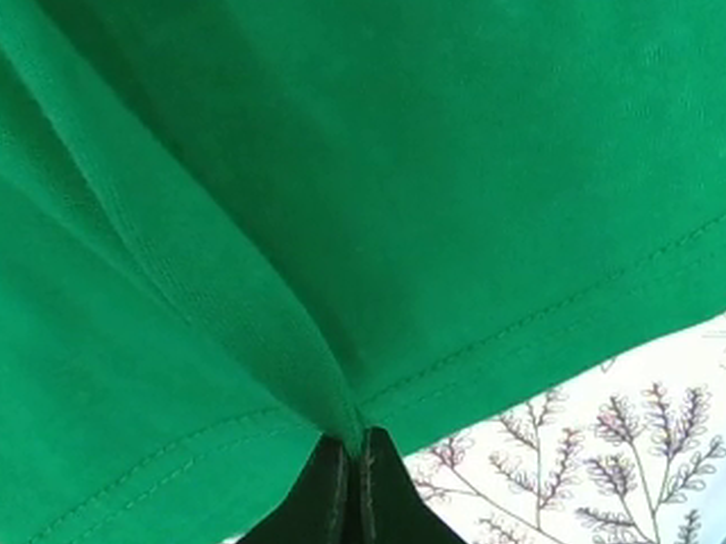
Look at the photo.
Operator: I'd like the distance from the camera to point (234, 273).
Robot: 164 mm.
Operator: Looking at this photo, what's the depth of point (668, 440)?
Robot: 210 mm.
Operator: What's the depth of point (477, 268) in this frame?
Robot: 179 mm.
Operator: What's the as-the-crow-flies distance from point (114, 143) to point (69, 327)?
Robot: 39 mm.
